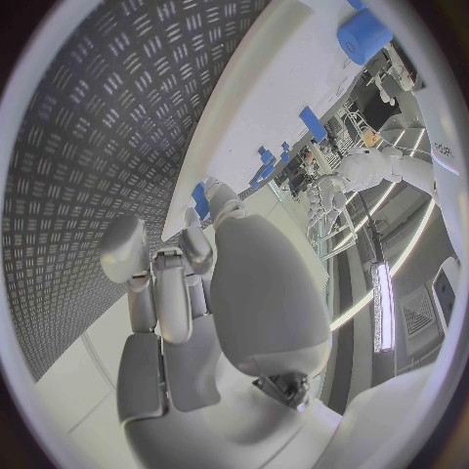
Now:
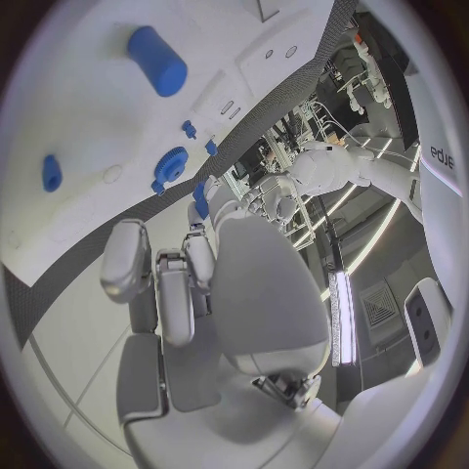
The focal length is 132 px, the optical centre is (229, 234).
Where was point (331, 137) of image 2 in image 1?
[367, 132]
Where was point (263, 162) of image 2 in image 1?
[302, 165]
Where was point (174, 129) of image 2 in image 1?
[277, 146]
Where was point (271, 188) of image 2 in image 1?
[327, 186]
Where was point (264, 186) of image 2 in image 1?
[322, 185]
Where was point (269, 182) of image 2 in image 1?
[326, 182]
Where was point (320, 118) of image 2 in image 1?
[354, 114]
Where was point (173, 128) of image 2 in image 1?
[277, 145]
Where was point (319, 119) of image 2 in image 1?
[353, 115]
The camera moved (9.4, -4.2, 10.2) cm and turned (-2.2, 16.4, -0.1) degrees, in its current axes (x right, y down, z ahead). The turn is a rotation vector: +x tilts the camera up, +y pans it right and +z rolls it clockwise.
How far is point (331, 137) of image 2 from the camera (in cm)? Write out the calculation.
Same point in image 1: (367, 132)
Lens distortion: too large to triangulate
Depth ≈ 270.7 cm
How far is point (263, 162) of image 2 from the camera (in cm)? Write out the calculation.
Same point in image 1: (302, 165)
Lens distortion: too large to triangulate
Depth ≈ 171.5 cm
